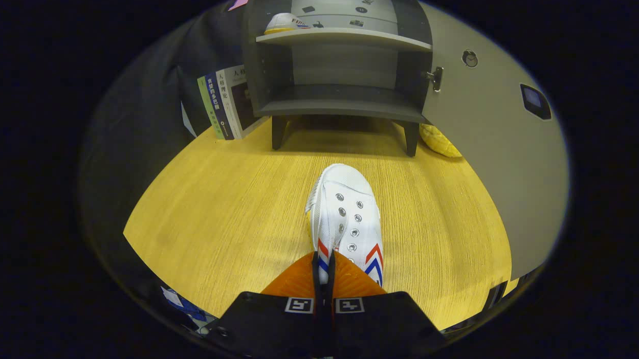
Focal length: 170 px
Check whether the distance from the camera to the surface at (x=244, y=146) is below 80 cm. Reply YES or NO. YES
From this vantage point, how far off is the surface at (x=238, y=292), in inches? 6.3
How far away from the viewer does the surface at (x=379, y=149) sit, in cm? 36.5
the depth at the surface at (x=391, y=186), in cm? 28.2
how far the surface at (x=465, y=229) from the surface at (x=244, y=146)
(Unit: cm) 54.7
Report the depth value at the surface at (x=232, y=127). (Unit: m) 0.425
